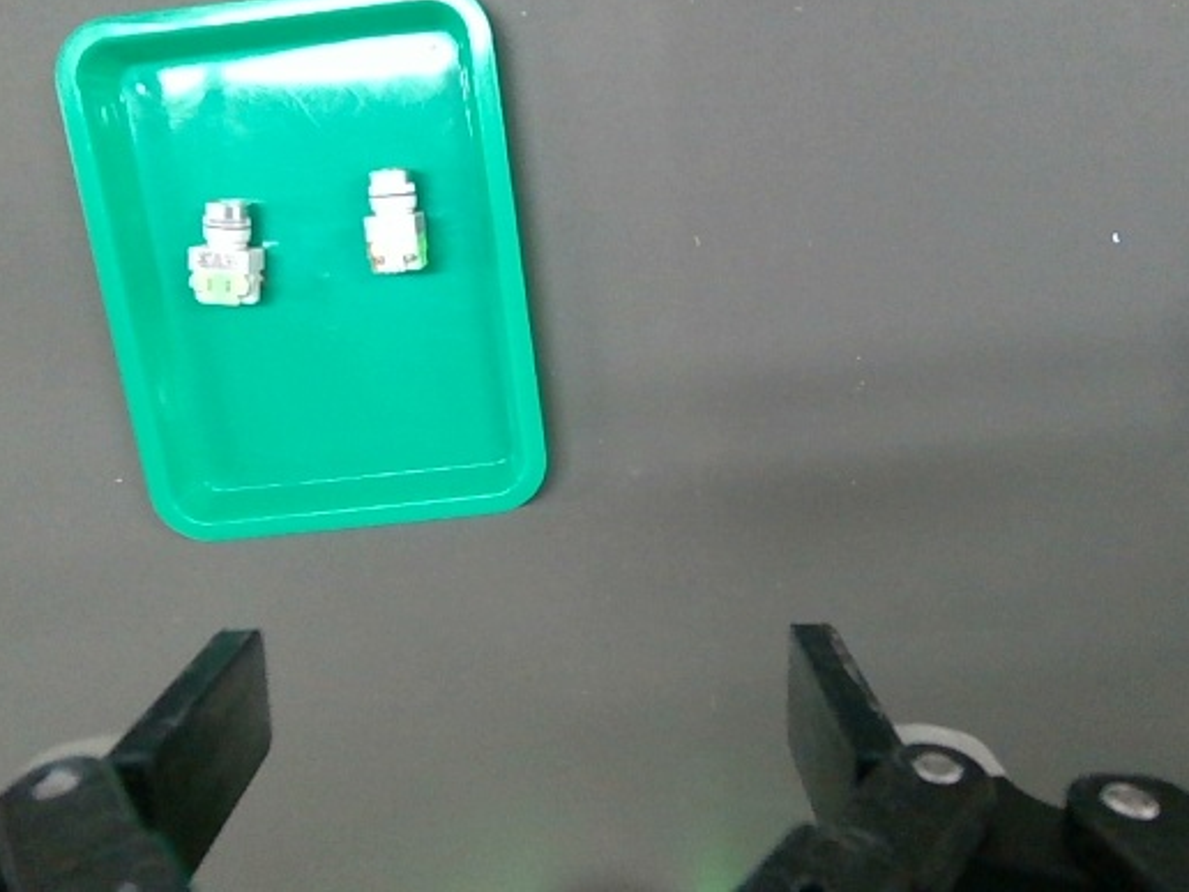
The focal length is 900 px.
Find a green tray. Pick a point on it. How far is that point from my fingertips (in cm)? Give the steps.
Where the fingertips would meet: pixel (531, 686), depth: about 16.4 cm
Green tray: pixel (358, 397), depth: about 59.5 cm
Ahead = object depth - fingertip depth = 59.5 - 16.4 = 43.1 cm
Right of the fingertips: about -14.2 cm
Down from the fingertips: about -3.0 cm
Distance = sqrt(ahead^2 + right^2 + down^2) = sqrt(43.1^2 + (-14.2)^2 + (-3.0)^2) = 45.5 cm
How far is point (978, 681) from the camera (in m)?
0.637
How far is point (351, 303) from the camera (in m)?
0.582
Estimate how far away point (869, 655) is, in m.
0.634
